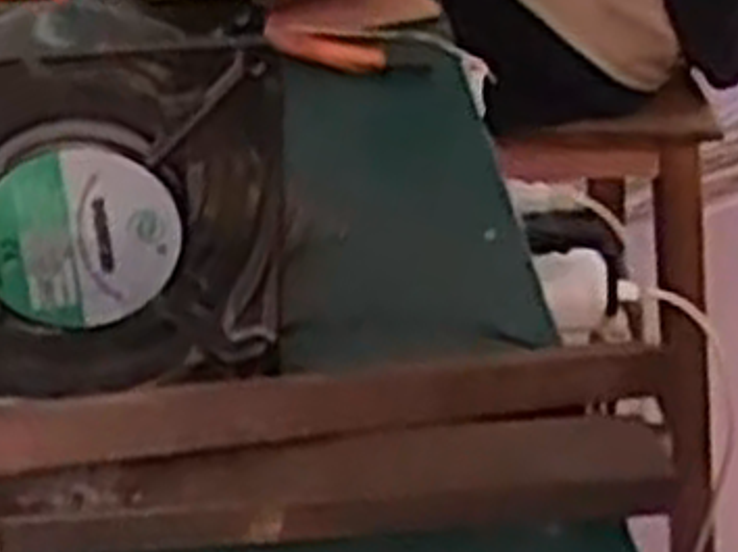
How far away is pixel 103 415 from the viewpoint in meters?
0.45

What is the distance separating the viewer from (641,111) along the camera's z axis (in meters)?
1.30

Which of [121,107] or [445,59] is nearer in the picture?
[121,107]

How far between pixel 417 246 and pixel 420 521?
0.541 feet

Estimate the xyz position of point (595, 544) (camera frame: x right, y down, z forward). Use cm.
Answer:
(6.2, 7.4, 45.7)

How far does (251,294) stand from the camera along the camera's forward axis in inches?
19.35

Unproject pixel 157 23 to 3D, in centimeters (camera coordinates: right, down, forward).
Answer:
(-6.2, -7.4, 46.5)

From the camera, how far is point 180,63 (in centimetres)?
44.5

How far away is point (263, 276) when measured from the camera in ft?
1.60

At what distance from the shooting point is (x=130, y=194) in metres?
0.46

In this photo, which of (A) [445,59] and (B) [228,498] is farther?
(A) [445,59]

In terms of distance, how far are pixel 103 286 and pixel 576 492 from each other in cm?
14.7

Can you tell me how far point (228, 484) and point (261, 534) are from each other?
0.054 ft

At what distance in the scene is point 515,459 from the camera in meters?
0.46

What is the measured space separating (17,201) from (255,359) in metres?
0.09

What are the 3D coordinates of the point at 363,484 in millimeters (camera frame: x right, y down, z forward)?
(-2, 57, 449)

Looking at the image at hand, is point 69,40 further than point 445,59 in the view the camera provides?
No

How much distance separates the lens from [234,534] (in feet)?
1.45

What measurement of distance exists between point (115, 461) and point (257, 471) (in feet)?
0.13

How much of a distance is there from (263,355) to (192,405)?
0.05m

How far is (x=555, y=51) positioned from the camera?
122.9cm
